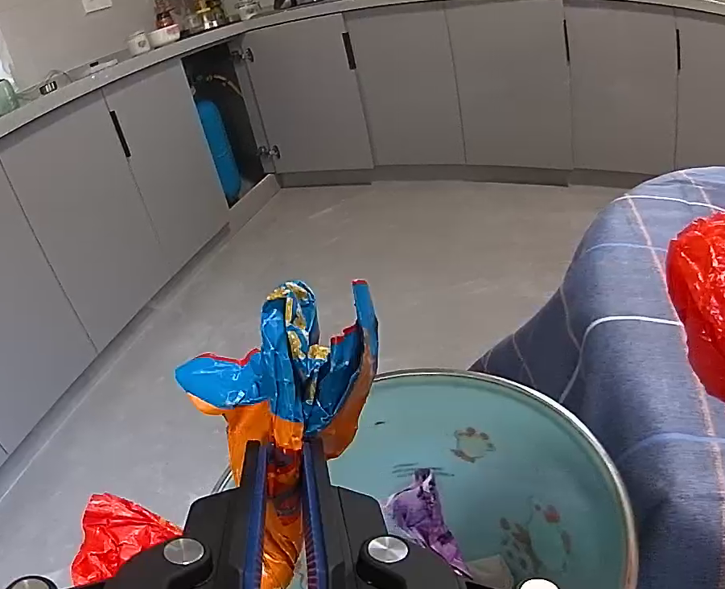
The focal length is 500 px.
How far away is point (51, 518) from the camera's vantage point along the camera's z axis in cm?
88.2

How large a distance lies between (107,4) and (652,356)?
236.3cm

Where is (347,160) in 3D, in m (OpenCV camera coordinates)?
(-0.054, -0.565, 2.050)

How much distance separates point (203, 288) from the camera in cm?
160.4

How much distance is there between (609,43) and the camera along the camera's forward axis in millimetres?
1442

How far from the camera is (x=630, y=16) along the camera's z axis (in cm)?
135.2

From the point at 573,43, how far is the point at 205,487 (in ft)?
5.834

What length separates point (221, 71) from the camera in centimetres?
192.7

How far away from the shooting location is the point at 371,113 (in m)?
1.893

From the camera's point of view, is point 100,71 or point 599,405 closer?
point 599,405

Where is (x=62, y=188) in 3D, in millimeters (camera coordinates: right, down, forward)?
(-750, -287, 1080)

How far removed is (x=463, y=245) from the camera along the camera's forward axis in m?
1.593

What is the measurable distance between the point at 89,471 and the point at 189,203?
95.3 centimetres

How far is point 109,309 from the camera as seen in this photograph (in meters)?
1.278

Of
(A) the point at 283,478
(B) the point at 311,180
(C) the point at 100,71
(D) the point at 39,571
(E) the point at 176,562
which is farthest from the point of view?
(B) the point at 311,180

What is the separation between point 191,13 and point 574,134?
6.198ft

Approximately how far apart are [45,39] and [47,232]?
1.053m

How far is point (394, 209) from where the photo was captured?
1.868 m

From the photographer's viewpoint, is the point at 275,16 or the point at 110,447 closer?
the point at 110,447

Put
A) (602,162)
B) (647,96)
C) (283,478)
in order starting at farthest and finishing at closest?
(602,162)
(647,96)
(283,478)

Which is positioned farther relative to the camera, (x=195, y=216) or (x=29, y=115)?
(x=195, y=216)

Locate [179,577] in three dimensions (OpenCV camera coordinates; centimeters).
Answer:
(-2.7, 4.3, 6.3)

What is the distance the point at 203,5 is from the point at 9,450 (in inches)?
87.27
